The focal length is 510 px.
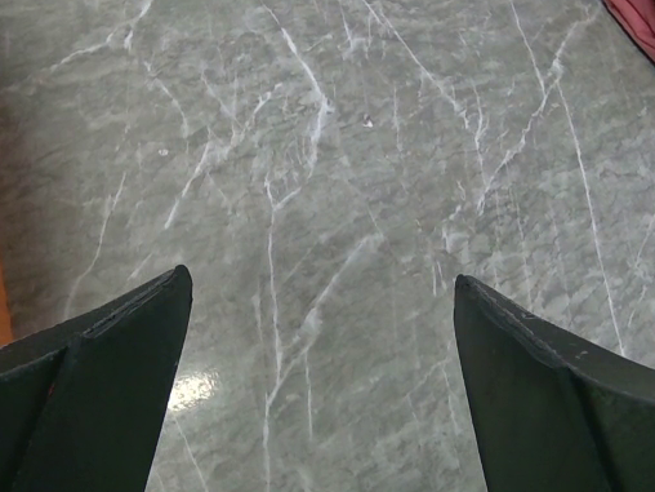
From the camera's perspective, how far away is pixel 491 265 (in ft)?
1.369

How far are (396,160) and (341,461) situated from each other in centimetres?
24.5

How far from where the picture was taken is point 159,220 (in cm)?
38.5

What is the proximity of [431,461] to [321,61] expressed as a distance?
351 millimetres

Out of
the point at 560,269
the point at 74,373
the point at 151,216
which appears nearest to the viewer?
the point at 74,373

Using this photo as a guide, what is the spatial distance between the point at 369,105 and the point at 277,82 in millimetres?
86

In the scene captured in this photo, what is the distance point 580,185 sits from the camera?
0.465m

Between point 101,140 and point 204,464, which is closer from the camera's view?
point 204,464

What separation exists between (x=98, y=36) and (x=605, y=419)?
487mm

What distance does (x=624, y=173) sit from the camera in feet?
1.571

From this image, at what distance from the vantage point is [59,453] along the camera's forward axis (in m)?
0.085

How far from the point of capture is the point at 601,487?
67 mm

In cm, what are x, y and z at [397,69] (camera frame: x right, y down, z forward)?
(6.8, -17.1, 47.9)

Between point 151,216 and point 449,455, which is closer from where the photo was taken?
point 449,455

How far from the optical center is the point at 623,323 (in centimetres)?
41.8

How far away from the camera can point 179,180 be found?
1.313 ft

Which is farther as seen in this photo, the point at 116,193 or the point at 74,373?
the point at 116,193

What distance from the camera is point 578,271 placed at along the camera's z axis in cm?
42.9

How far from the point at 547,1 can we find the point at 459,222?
0.321 m

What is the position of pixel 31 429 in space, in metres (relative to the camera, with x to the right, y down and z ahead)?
(-0.044, 0.027, 0.077)

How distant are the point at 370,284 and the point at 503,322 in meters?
0.288

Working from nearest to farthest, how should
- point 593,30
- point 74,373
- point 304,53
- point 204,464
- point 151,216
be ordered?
point 74,373 → point 204,464 → point 151,216 → point 304,53 → point 593,30

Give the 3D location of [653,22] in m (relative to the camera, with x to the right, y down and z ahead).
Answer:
(0.356, -0.244, 0.527)
